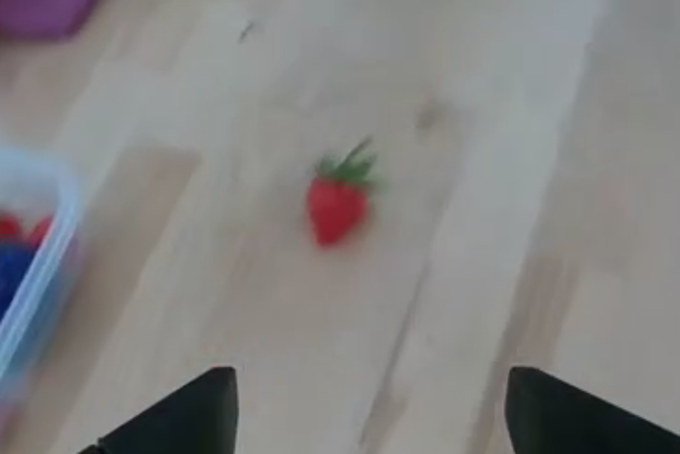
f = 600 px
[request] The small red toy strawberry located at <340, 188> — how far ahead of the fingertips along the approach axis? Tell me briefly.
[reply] 22.3 cm.
